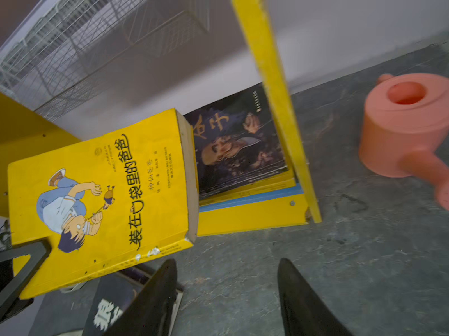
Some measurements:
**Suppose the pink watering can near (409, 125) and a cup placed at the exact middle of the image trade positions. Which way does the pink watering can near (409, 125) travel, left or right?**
left

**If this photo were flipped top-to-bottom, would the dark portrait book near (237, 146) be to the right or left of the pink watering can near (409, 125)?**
left

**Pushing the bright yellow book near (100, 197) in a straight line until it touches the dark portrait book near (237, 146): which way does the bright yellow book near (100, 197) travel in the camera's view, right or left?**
right

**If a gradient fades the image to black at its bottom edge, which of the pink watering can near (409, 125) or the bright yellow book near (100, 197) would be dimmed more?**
the bright yellow book

